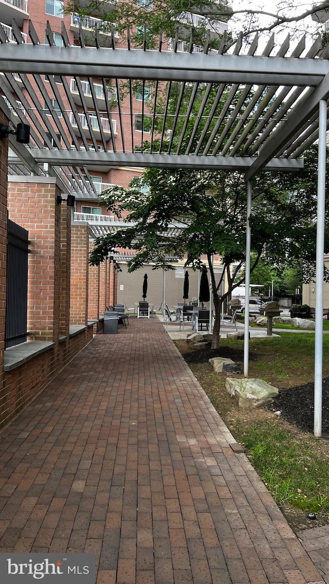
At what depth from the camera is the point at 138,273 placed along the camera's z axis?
98.7 ft

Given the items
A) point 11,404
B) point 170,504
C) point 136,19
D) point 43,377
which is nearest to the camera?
point 170,504

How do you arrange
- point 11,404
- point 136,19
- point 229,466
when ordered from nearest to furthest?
point 229,466
point 11,404
point 136,19

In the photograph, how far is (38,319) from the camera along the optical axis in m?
6.77

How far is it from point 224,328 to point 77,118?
12.5m

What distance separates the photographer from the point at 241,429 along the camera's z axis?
15.5ft

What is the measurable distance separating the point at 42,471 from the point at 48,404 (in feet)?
7.06

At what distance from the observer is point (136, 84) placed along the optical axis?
320 inches

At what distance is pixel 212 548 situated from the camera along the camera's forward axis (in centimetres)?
249

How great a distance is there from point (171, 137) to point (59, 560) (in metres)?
5.26

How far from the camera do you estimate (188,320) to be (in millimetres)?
19062

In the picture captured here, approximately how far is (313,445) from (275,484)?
104cm

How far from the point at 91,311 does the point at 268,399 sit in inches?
379

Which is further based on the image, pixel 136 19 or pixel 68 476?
pixel 136 19

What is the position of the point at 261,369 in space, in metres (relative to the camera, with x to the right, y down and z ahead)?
(1.85, 1.48, 8.04)

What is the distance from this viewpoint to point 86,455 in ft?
12.7

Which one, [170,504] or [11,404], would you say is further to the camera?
[11,404]

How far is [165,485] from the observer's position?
330 centimetres

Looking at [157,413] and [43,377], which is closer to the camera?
[157,413]

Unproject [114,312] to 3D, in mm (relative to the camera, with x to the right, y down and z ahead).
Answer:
(-1842, 765, 15531)

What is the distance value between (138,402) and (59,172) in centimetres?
501

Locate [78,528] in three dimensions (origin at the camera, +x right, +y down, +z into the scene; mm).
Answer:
(-541, 1490, 2654)

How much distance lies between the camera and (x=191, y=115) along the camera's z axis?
777 centimetres
